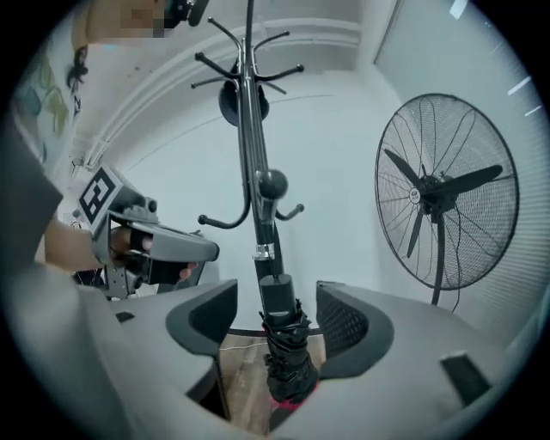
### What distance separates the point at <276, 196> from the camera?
0.103 metres

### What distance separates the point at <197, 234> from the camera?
1.035 metres

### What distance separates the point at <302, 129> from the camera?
0.989 metres

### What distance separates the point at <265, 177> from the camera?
0.093 metres

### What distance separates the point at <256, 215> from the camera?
0.210 metres

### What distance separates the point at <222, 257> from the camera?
1.006 metres

